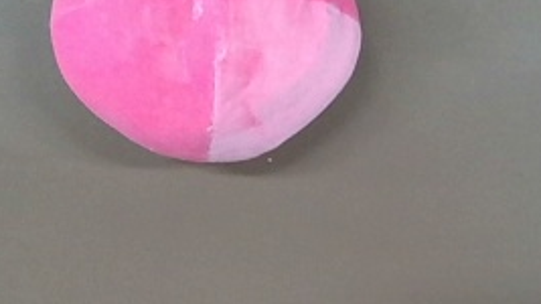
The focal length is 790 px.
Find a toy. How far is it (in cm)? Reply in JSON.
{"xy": [203, 21], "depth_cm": 41.2}
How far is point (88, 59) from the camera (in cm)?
45.4
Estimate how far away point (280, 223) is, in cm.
58.0
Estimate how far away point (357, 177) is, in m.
0.572
